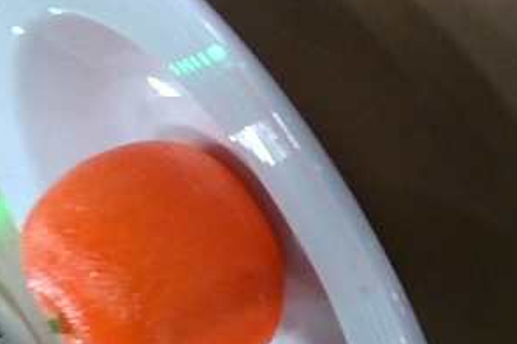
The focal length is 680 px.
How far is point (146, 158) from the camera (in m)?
0.18
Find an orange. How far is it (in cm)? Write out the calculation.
Location: (152, 251)
Endpoints: (61, 335), (255, 204)
Apparent span = sqrt((255 - 61)**2 + (335 - 204)**2) = 234 px
Actual span ~ 6.0 cm
Depth = focal length * actual span / apparent span = 680 * 6.0 / 234 = 17.4 cm
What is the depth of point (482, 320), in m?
0.15
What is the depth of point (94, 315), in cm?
16.5
